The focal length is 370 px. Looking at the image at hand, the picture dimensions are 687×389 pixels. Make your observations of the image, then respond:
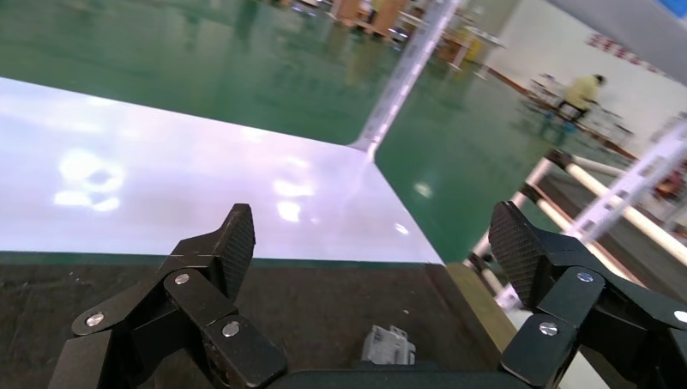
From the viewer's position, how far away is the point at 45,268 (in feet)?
0.759

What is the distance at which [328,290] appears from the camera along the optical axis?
305 millimetres

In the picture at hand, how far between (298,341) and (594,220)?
37.7cm

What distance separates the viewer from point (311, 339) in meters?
0.263

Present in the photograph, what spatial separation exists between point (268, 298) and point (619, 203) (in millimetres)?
396

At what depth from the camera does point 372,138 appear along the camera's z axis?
2.623 ft

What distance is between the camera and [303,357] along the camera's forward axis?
0.250 meters

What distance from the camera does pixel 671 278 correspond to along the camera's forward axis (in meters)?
0.702

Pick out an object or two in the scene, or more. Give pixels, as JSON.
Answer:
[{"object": "table", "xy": [113, 183]}]

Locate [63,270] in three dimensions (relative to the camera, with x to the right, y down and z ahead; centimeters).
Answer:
(-17.5, 4.7, 23.5)

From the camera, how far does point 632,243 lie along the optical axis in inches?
30.15

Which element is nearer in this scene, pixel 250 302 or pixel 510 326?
pixel 250 302

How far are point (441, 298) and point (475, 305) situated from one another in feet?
0.116

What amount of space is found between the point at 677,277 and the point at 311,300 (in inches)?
30.87

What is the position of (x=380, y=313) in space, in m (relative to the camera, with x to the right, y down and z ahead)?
(0.031, 0.099, 0.310)

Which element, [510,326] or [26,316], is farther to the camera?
[510,326]

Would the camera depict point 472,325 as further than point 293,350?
Yes

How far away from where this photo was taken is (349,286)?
31.8 centimetres
